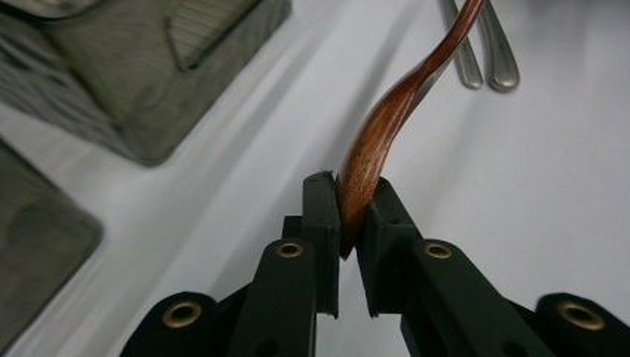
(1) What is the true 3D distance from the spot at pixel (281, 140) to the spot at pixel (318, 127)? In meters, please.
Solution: Roughly 0.022 meters
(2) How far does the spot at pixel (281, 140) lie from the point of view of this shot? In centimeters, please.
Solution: Roughly 17.0 centimeters
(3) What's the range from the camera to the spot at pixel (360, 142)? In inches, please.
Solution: Roughly 3.7 inches
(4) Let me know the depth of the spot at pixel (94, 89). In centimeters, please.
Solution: Roughly 11.2 centimeters
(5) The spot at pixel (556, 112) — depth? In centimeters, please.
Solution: Roughly 19.5 centimeters
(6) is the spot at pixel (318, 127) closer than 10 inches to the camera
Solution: Yes
